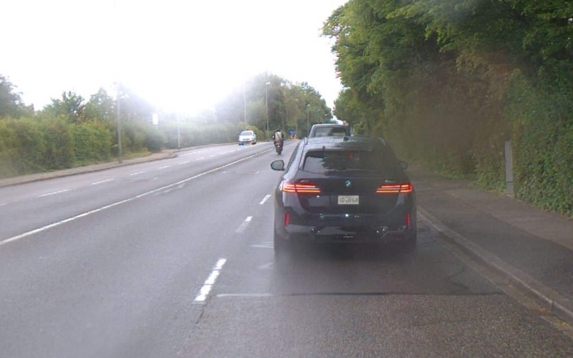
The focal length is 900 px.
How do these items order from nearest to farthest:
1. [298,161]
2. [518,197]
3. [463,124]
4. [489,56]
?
[298,161] → [518,197] → [489,56] → [463,124]

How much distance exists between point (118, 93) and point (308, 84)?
1701 inches

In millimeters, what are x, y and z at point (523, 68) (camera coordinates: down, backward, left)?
(-2356, -19877, -5320)

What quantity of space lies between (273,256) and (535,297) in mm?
3359

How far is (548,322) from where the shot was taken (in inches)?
295

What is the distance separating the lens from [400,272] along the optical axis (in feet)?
34.6

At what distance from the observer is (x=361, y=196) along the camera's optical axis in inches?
420

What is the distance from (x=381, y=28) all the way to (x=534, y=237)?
19.8 metres

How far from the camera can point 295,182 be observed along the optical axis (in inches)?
424

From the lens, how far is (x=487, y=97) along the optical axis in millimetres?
28117

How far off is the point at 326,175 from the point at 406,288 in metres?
1.58

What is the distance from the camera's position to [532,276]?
9.20 meters

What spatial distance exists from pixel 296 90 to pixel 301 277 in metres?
2.12

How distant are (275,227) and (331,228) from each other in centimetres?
67

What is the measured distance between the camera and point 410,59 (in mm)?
29876

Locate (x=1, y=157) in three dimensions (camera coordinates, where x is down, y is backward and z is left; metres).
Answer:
(-0.87, -36.81, 11.47)

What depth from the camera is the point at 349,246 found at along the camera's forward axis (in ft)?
35.3

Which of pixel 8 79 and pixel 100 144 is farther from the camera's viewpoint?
pixel 100 144

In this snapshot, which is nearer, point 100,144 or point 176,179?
point 176,179

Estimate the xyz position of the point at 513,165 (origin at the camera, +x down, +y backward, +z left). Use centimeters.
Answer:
(-26, -1839, -469)

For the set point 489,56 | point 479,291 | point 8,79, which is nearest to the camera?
point 479,291

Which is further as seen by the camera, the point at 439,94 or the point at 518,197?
the point at 439,94

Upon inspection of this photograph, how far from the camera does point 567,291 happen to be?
8302 millimetres
